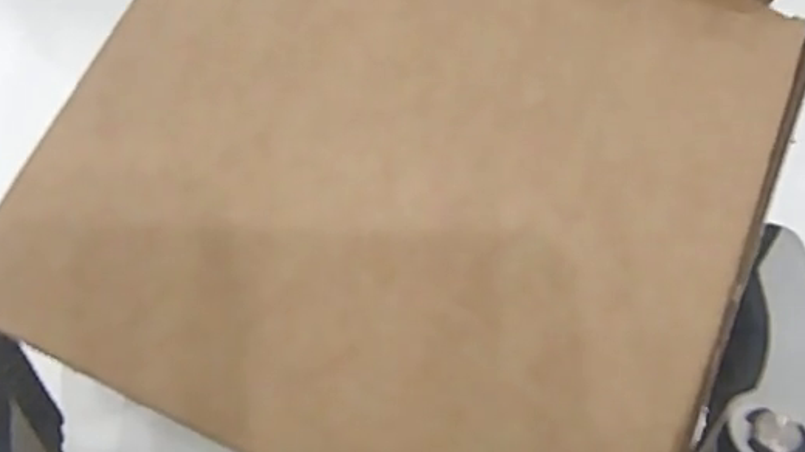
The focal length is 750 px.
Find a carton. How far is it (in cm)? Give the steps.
Position in the image: (404, 186)
Edges: (128, 7), (737, 295)
Size in the image = sqrt((737 - 128)^2 + (295 - 7)^2) = 674 px
Real size: about 8.4 cm
Distance from the camera = focal length * real size / size in the image = 750 * 8.4 / 674 = 9.3 cm
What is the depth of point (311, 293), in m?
0.083
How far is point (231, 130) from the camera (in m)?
0.088
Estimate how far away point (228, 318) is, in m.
0.082
